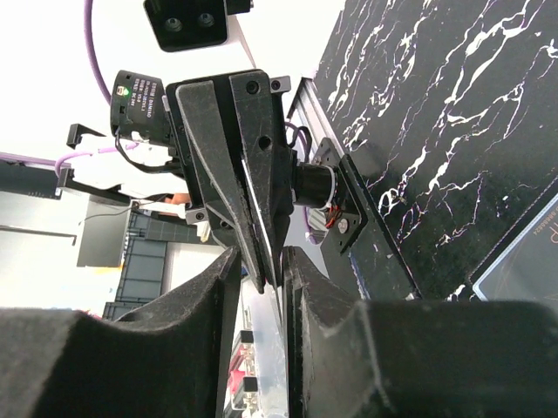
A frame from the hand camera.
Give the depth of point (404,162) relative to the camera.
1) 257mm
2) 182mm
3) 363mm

3

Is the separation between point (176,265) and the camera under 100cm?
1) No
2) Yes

1

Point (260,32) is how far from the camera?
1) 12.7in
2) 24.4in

2

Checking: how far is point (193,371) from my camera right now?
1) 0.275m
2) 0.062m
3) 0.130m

2

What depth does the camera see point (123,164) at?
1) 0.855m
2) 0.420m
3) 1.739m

2

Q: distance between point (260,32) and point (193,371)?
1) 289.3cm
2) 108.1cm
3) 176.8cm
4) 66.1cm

4

